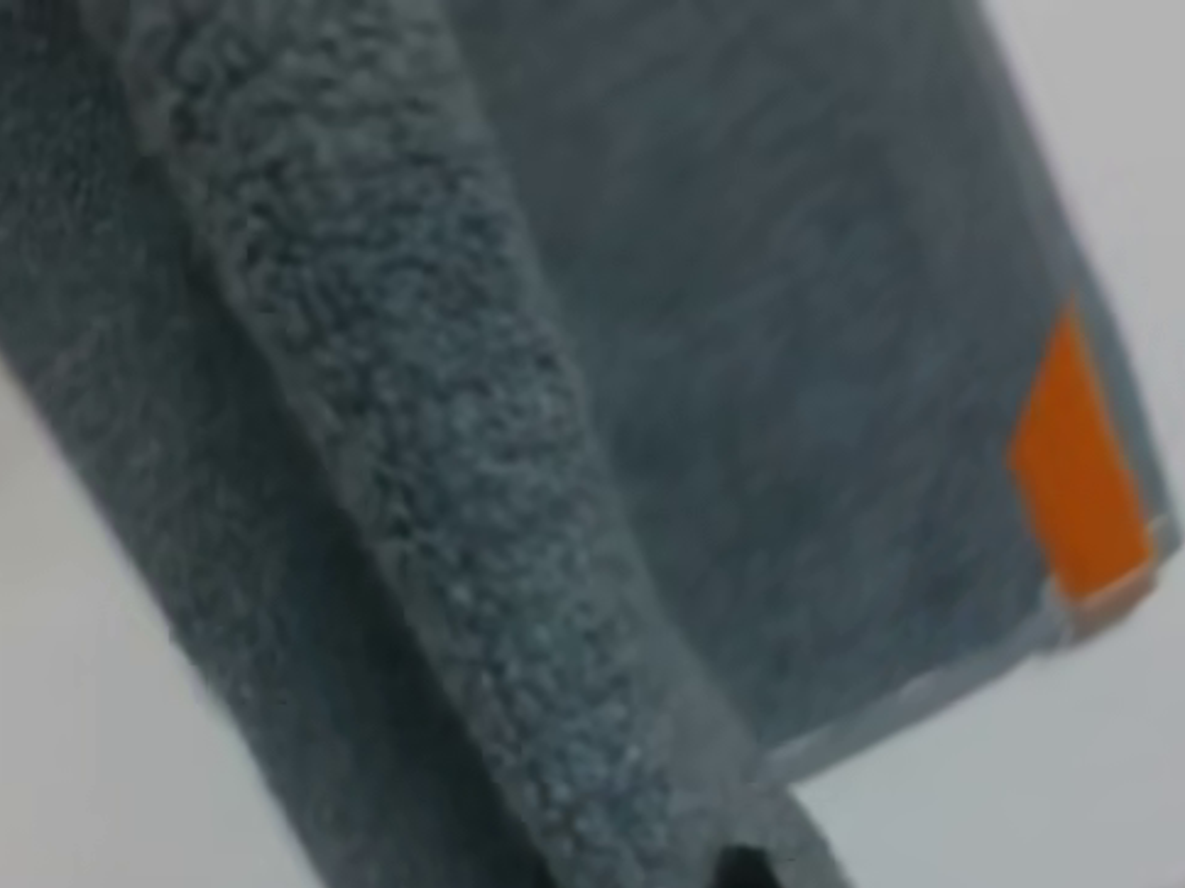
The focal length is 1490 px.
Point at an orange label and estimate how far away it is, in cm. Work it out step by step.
Location: (1085, 488)
Edge pixels: (1038, 374), (1112, 589)
Apparent span = sqrt((1112 - 1038)^2 + (589 - 374)^2) = 227 px
True span ≈ 4.2 cm
Distance from the camera = focal length * true span / apparent span = 1490 * 4.2 / 227 = 27.6 cm
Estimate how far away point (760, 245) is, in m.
0.244
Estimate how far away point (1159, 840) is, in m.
0.279
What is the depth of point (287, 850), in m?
0.259
